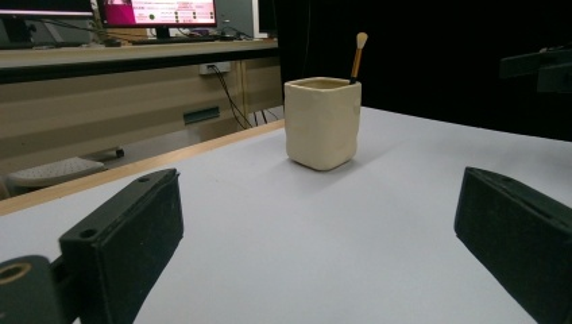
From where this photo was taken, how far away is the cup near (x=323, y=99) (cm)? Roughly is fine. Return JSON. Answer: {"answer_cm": 34}
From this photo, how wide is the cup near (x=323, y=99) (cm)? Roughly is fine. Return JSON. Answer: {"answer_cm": 10}
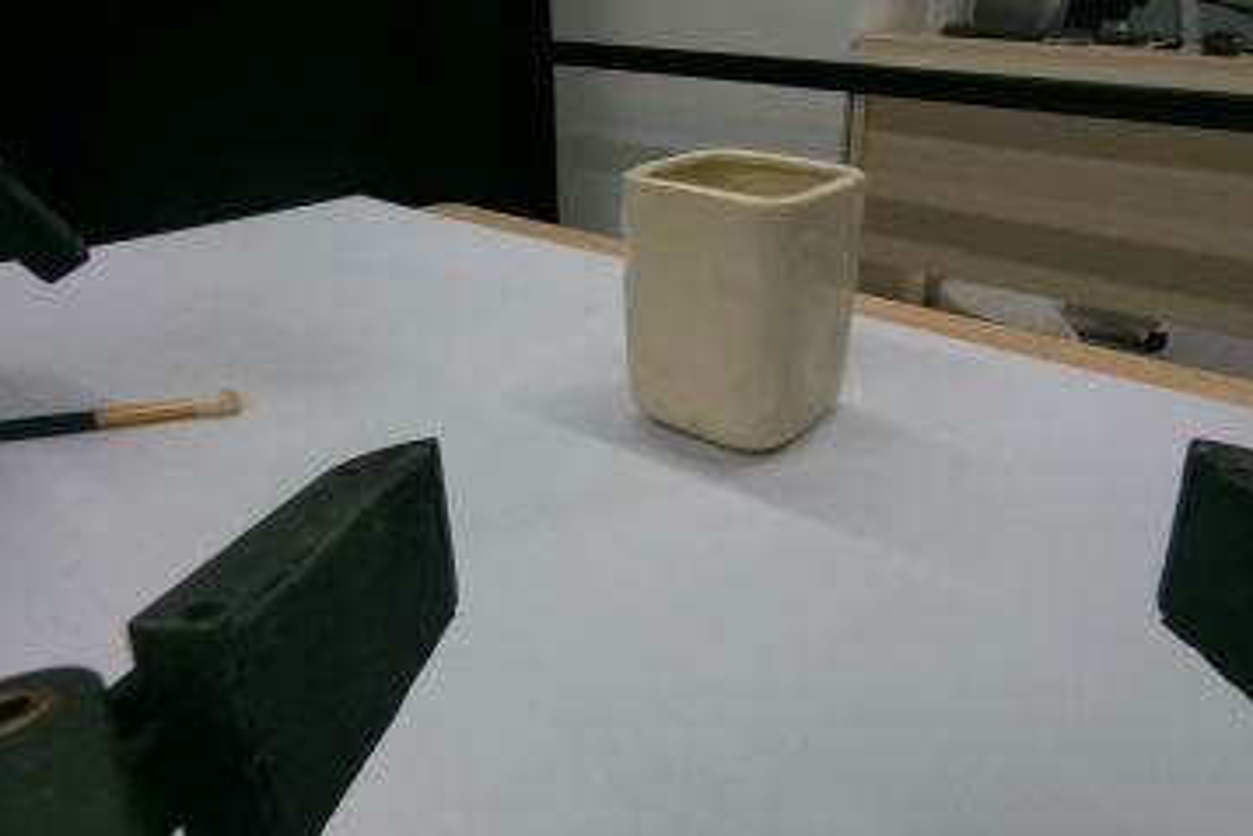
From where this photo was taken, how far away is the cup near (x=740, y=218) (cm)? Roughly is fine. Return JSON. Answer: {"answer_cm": 27}
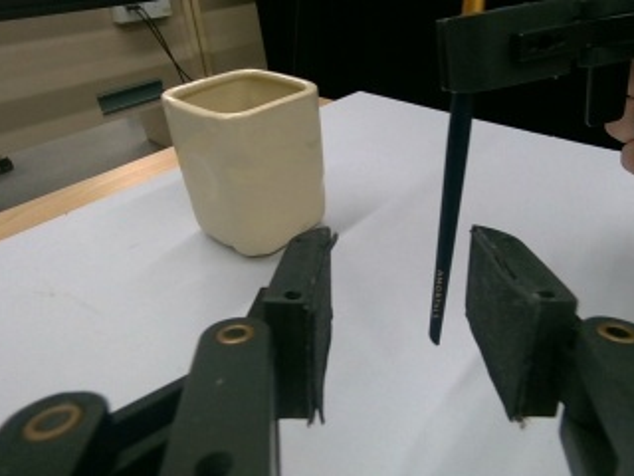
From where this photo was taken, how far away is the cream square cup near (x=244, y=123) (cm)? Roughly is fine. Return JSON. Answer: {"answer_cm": 25}
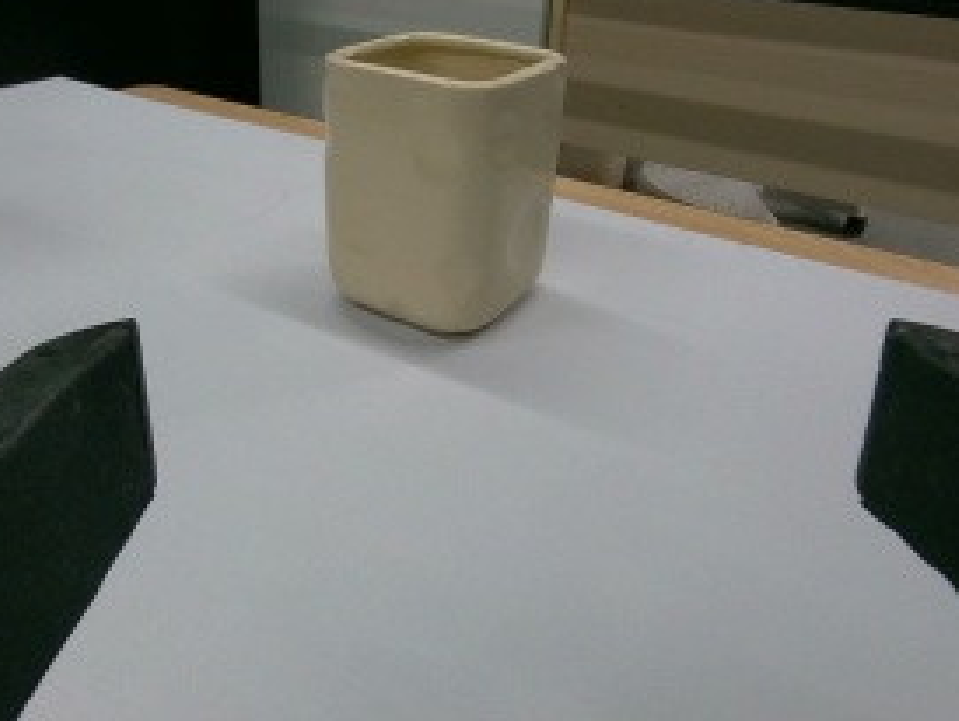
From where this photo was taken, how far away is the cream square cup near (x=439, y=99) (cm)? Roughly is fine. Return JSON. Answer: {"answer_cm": 27}
